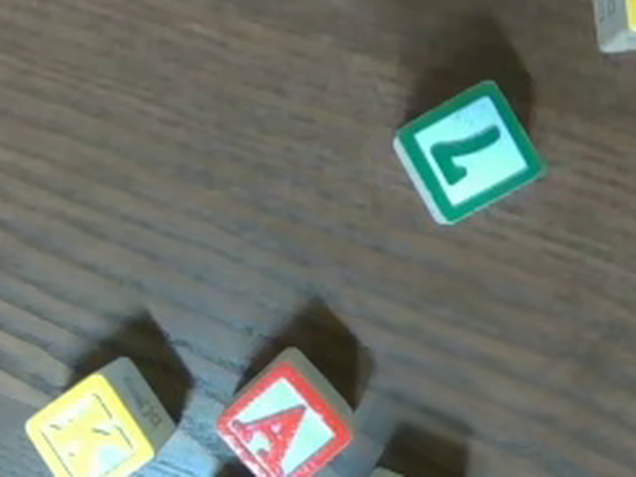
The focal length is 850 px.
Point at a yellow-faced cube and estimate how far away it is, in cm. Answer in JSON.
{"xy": [102, 428], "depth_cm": 24.9}
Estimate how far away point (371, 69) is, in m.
0.263
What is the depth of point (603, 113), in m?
0.251
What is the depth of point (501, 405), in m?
0.259
